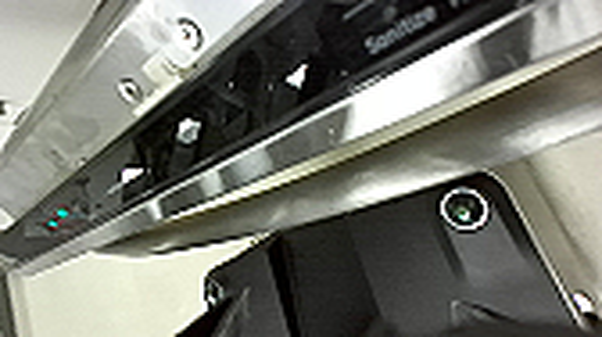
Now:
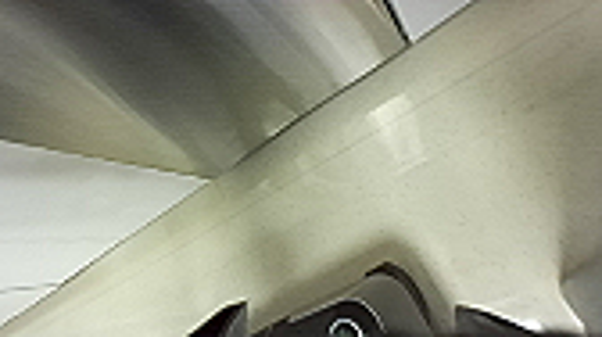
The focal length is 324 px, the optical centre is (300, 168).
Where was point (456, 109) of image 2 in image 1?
out of view
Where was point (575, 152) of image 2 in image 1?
out of view
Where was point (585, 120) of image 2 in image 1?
out of view
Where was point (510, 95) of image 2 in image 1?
out of view
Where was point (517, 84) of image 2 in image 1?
out of view
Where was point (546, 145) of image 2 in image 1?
out of view
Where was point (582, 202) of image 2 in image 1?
out of view
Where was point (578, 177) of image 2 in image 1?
out of view
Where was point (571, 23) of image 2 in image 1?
out of view
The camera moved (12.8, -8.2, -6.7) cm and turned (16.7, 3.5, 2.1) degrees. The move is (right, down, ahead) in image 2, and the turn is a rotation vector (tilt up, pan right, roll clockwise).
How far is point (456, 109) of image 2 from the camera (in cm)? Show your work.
In image 1: out of view, so can't triangulate
Estimated depth ≈ 70.9 cm
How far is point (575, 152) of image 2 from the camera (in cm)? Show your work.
In image 1: out of view, so can't triangulate
Estimated depth ≈ 60.3 cm
